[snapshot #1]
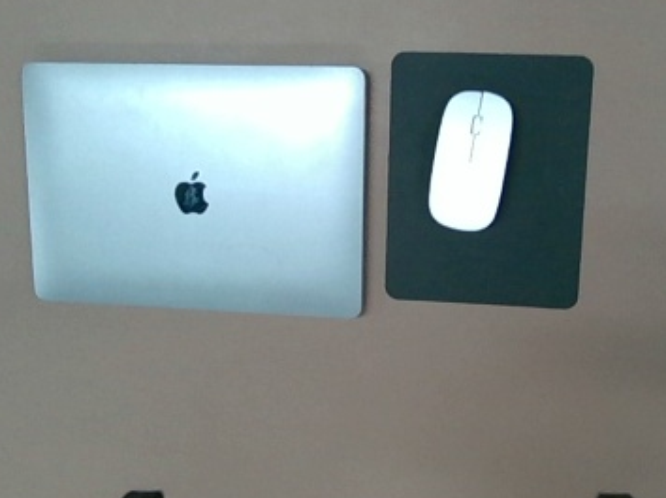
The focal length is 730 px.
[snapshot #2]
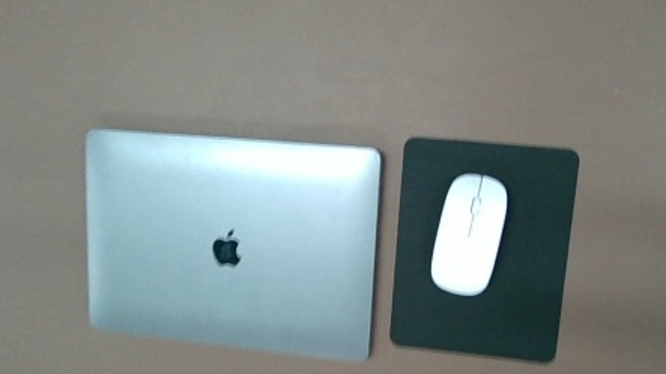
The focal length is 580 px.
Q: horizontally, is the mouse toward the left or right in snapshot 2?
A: right
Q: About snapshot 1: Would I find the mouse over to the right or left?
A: right
